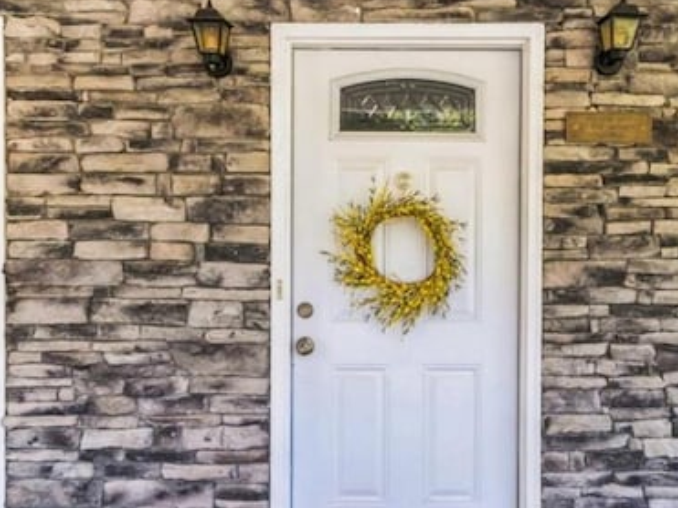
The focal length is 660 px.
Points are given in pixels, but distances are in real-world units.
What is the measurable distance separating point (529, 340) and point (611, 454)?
1.79 ft

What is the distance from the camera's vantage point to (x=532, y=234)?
2.49 m

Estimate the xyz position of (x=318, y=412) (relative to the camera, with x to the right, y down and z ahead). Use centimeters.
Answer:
(-7, 64, 269)

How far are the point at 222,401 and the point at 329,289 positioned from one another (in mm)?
599

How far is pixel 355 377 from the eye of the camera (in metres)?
2.68

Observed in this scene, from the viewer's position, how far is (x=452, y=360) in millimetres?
2641

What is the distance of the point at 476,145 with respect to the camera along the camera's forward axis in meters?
2.58

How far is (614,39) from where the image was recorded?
2.28 metres

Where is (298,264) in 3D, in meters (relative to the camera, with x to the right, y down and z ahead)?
(-0.16, 0.04, 2.67)

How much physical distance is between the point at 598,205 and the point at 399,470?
133cm

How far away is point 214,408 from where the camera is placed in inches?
104

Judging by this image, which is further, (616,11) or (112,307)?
(112,307)

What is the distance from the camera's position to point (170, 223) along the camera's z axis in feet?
8.60

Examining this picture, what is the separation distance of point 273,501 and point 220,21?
6.01 ft

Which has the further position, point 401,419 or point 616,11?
point 401,419

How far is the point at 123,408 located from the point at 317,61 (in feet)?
5.12

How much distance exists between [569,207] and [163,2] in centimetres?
177

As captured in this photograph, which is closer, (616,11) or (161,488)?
(616,11)

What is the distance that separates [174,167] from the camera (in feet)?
8.56

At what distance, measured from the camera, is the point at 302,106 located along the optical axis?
2620mm

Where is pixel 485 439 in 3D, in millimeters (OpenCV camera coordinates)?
(596, 750, 2644)
